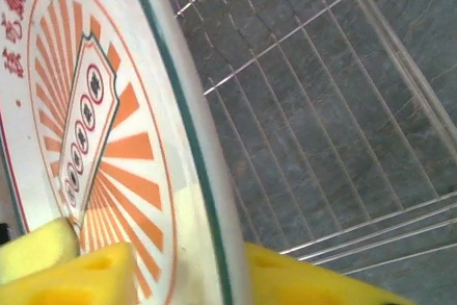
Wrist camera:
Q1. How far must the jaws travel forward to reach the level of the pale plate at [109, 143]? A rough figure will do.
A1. approximately 3 centimetres

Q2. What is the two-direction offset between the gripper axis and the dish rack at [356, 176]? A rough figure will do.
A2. right: 17 centimetres and down: 16 centimetres

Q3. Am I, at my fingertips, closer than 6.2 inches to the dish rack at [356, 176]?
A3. no

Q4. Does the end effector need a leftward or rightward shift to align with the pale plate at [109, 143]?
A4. left

